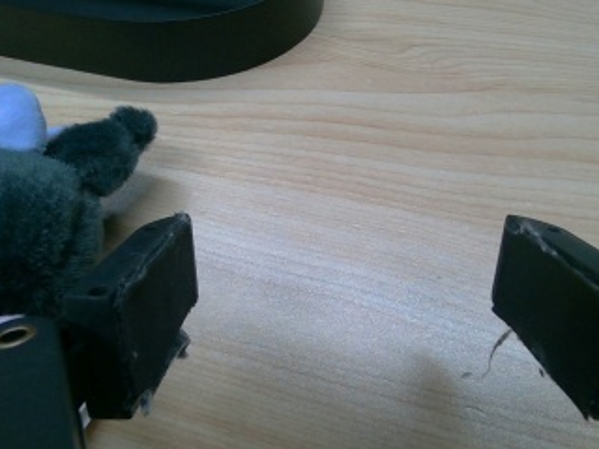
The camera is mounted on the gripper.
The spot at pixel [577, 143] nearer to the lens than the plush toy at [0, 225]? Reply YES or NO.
NO
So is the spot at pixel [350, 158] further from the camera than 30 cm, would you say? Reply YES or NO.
NO
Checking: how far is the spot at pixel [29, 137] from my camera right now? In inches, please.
4.5 in
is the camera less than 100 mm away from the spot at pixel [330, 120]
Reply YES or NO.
NO
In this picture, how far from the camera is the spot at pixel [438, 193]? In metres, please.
0.152 m
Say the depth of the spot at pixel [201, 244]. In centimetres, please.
14.2 cm
